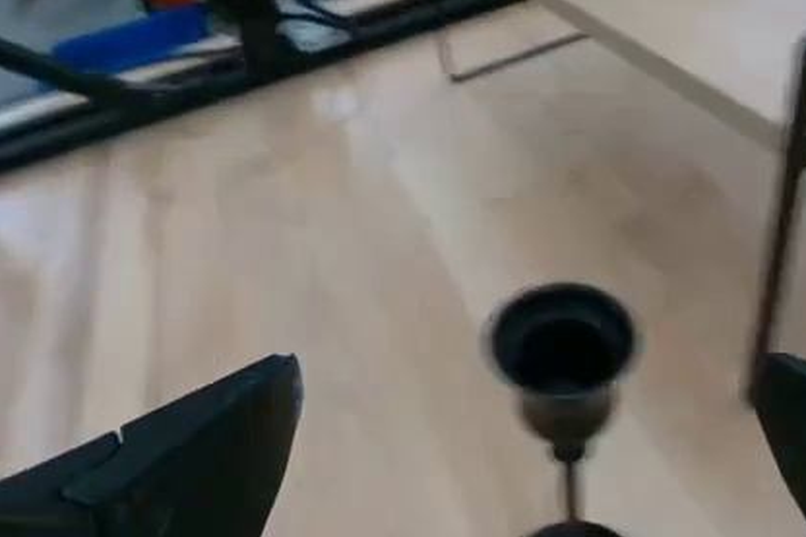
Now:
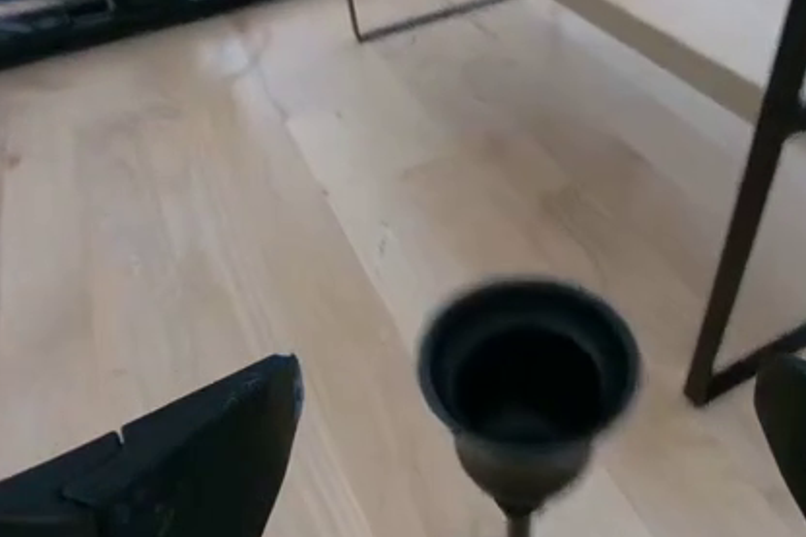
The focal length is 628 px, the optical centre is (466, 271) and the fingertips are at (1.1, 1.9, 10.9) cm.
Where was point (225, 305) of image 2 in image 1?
[341, 318]
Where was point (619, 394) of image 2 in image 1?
[623, 363]
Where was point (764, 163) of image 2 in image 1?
[788, 190]
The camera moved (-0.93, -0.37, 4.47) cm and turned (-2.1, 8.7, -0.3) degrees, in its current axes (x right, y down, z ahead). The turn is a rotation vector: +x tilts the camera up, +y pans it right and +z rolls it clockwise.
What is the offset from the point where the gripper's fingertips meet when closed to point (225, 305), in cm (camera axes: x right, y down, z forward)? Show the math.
Same point in image 1: (341, 318)
Lens distortion: small, but the parallax is too slight for a reliable depth
Depth ~ 33.1 cm
Right of the camera = (x - centre x) * depth / focal length = (225 - 466) * 33.1 / 628 = -12.7 cm
Down from the camera = (y - centre y) * depth / focal length = (305 - 271) * 33.1 / 628 = 1.8 cm
Offset = (right, down, depth) - fingertips = (-12.7, 1.8, 33.1) - (1.1, 1.9, 10.9) = (-13.8, -0.1, 22.2) cm
Is that point where the fingertips would close? no
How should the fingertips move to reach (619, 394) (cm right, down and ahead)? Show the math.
Same point in image 1: (623, 363)
Lens distortion: small
With the camera's turn undone = (623, 363) rotated by (2.1, -8.7, 0.3) degrees = (524, 338)
Shift in x = 524 - 619 = -95 px
Pixels from centre = 524 - 466 = 58 px
Depth = (focal length * move right - pixels from centre * move ahead) / shift = (628 * (-0.93) - 58 * 4.47) / (-95) = (-584.04 - 259.26) / (-95) = -843.3 / (-95) = 8.9 cm
Right of the camera = (x - centre x) * depth / focal length = (619 - 466) * 8.9 / 628 = 2.2 cm
Down from the camera = (y - centre y) * depth / focal length = (394 - 271) * 8.9 / 628 = 1.7 cm
Offset = (right, down, depth) - fingertips = (2.2, 1.7, 8.9) - (1.1, 1.9, 10.9) = (1.1, -0.2, -2.0) cm
Is that point where the fingertips would close? yes
